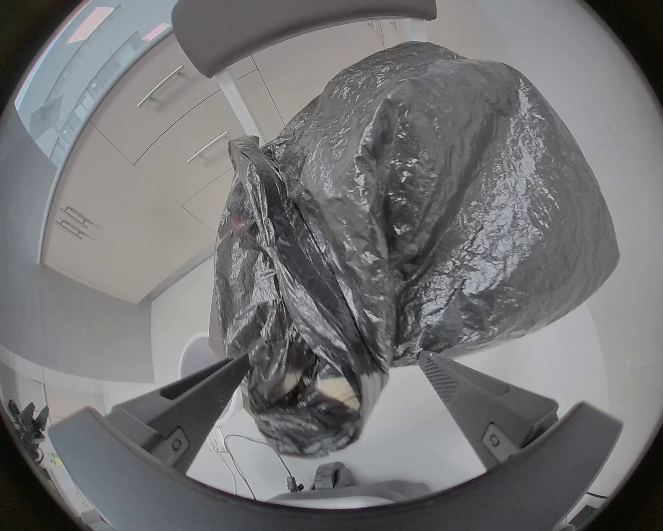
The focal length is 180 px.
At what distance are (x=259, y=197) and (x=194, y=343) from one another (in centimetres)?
48.3

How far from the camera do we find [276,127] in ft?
1.47

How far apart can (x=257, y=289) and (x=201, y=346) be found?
0.48 meters

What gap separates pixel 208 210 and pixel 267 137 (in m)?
0.34

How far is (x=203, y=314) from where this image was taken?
0.70 m

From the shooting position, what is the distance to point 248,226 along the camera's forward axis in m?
0.14

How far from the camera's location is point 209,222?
620mm

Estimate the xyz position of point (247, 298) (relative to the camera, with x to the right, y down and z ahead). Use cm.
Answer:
(-5.8, 2.3, 11.7)

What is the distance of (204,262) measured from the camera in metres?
0.83

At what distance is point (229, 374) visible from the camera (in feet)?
0.23

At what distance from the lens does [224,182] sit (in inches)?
20.62

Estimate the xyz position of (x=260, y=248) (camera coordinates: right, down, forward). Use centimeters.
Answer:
(-5.5, -1.3, 13.2)

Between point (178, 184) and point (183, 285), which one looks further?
point (183, 285)

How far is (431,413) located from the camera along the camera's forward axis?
386 millimetres

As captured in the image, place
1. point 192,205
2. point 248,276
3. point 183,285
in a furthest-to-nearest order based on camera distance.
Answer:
1. point 183,285
2. point 192,205
3. point 248,276

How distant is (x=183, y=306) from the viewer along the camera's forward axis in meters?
0.75

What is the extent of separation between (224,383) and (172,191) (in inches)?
26.80

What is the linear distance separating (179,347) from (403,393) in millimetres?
978

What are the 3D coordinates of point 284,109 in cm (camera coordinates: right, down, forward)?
(-13.6, -45.1, 41.1)

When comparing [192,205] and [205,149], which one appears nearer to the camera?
[205,149]

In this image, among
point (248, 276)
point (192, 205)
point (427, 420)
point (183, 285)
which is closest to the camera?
point (248, 276)

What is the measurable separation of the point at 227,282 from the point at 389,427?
0.58 metres

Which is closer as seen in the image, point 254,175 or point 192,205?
point 254,175
